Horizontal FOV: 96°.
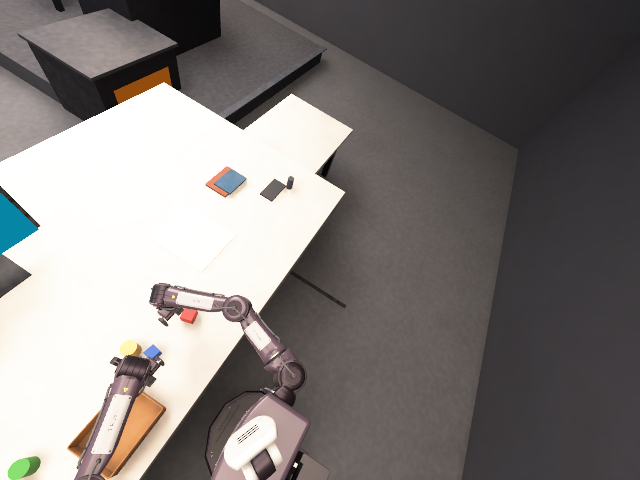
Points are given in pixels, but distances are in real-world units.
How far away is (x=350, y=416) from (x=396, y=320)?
2.863ft

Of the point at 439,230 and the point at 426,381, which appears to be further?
the point at 439,230

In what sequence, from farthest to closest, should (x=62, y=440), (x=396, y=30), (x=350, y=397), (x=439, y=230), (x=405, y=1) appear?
1. (x=396, y=30)
2. (x=405, y=1)
3. (x=439, y=230)
4. (x=350, y=397)
5. (x=62, y=440)

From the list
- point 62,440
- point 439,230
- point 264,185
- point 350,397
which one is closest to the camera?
point 62,440

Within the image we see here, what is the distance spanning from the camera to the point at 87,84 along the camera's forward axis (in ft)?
7.71

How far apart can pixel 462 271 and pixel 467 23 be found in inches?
133.73

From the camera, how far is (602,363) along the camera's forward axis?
5.386 ft

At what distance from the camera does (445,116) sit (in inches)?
181.77

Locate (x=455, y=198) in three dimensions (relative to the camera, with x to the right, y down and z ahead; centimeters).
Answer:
(171.1, -52.4, 363.9)

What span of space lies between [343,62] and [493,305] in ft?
13.78

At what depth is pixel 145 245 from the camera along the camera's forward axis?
1597mm

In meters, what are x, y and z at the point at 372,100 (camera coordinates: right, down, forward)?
(0.787, -2.092, 4.323)

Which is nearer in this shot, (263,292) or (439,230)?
(263,292)

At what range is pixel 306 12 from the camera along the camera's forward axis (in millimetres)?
4752

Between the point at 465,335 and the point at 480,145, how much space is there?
3.13 m

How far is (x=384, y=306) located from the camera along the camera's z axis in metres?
2.62

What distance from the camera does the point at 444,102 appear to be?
15.405 ft

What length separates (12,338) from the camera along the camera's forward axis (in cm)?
124.7

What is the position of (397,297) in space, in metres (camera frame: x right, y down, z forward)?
(0.725, 0.538, 2.697)

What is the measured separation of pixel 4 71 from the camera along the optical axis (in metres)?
2.90

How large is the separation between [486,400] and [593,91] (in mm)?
3881

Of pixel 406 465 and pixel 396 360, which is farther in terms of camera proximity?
pixel 396 360

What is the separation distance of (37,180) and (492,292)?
3.78 metres
